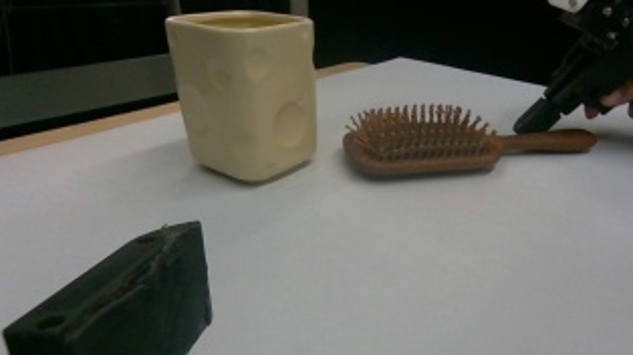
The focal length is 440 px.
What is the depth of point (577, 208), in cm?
32.7
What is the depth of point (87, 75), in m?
1.496
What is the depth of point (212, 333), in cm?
20.7
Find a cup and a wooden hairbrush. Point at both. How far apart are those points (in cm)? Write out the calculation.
Cup: pixel (238, 49), depth ≈ 27.6 cm
Wooden hairbrush: pixel (420, 138), depth ≈ 34.9 cm
Gap across the image ≈ 12.8 cm
Depth gap = 34.9 − 27.6 = 7.3 cm
Total distance = √(gap across the image² + depth gap²) = √(12.8² + 7.3²) = 14.7 cm
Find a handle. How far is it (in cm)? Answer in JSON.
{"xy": [569, 140], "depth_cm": 41.0}
